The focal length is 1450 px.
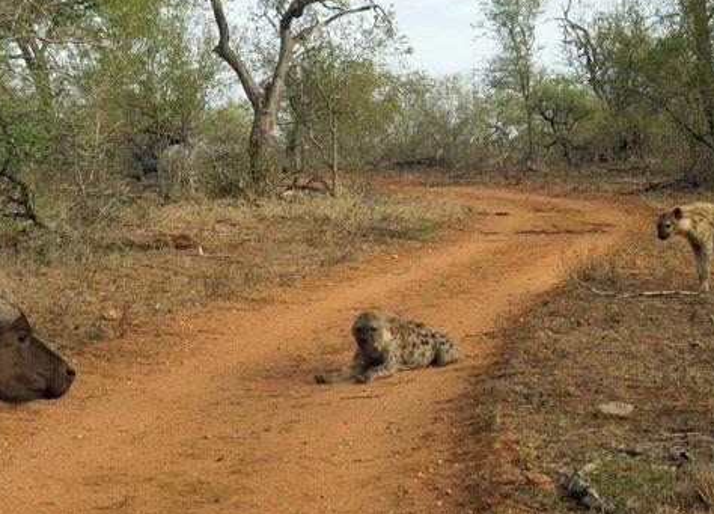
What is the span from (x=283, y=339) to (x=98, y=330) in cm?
169

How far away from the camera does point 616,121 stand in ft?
133

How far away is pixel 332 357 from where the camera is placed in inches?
486

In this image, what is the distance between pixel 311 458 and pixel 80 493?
148 centimetres

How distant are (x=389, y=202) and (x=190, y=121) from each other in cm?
451

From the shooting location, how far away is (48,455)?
9.03 meters

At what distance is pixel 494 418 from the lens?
364 inches

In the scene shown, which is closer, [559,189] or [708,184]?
[708,184]

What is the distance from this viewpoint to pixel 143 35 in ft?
84.3

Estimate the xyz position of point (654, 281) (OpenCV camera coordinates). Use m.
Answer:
(3.18, 0.26, 15.89)

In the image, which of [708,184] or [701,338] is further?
[708,184]

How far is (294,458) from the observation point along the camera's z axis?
883 cm

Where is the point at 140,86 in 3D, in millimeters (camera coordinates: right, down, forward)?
(-4124, -3254, 27585)

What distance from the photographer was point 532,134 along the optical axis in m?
47.4

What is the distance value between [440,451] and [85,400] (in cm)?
317

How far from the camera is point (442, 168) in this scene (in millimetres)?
47797

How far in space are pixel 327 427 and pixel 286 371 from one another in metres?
2.21

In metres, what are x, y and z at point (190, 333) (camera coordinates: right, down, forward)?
(-1.56, 0.72, 13.54)

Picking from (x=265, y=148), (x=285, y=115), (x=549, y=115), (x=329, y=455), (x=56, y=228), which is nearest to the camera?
(x=329, y=455)

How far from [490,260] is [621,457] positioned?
449 inches

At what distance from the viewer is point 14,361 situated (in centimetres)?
635

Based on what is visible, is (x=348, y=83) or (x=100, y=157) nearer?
(x=100, y=157)

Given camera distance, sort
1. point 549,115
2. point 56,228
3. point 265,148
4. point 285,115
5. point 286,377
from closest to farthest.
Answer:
point 286,377 < point 56,228 < point 265,148 < point 285,115 < point 549,115
